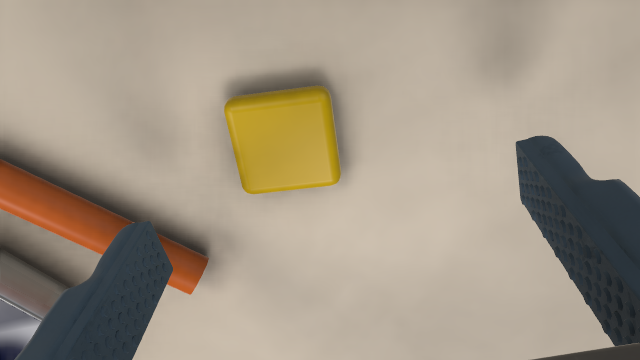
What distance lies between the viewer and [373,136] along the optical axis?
0.178m

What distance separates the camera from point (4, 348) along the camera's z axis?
228 mm

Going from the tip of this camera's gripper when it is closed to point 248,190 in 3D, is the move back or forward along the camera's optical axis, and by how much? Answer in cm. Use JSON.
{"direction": "forward", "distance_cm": 2.5}

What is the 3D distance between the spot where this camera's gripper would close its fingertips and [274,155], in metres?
0.031

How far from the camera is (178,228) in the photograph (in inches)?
7.82

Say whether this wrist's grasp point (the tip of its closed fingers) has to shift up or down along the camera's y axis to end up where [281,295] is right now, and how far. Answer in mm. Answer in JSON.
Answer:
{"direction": "down", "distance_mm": 40}

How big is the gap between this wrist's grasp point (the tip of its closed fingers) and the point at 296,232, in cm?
4.7

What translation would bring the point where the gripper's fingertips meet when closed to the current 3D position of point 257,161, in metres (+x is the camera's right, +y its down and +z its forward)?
(-0.025, -0.015, 0.019)

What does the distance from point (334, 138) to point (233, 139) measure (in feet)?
0.112

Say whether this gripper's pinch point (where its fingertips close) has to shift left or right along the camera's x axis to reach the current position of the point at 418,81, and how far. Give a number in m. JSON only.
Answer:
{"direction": "right", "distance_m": 0.030}

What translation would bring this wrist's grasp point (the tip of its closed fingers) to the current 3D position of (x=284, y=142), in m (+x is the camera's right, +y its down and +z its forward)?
(-0.015, -0.022, 0.015)

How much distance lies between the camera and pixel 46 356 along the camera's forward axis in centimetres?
10.9

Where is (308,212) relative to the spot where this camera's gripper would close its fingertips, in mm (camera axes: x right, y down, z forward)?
(-8, 3, 39)

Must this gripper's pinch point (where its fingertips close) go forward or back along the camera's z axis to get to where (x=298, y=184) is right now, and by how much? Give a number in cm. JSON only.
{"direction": "forward", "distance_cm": 2.2}

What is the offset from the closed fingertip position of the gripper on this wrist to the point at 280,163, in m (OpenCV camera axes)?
(-0.017, -0.015, 0.019)

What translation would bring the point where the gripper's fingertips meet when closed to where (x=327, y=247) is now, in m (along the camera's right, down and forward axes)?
(0.000, 0.018, 0.046)

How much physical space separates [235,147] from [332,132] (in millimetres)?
33

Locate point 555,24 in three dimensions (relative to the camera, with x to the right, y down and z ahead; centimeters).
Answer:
(7.4, -4.9, 15.9)

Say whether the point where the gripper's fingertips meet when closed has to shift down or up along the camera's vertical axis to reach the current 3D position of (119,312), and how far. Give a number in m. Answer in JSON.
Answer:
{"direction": "down", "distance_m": 0.025}

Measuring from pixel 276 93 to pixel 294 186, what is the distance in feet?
0.109
